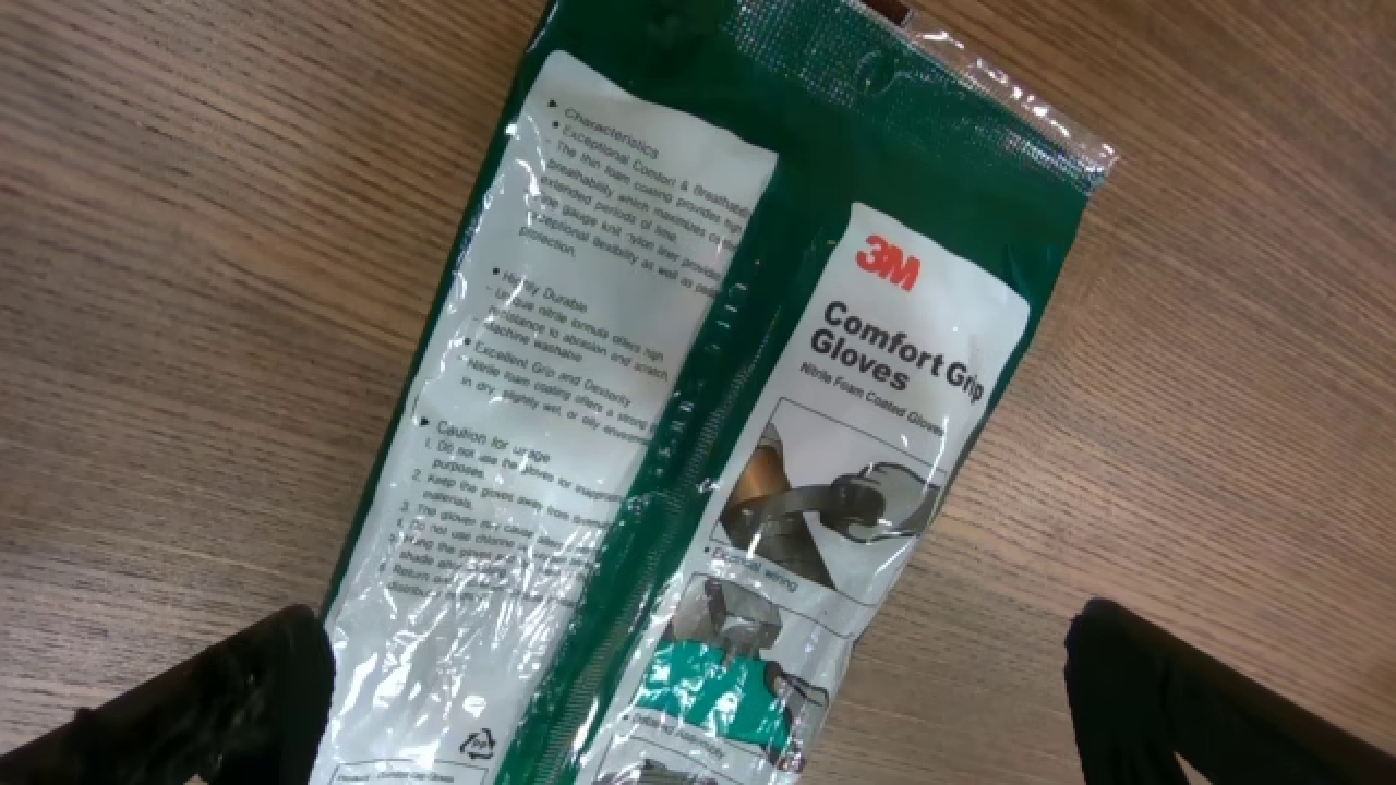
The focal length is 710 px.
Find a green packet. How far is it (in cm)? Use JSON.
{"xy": [781, 188], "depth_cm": 15.2}
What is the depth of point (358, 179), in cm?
14.4
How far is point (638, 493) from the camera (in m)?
0.160
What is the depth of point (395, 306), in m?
0.151
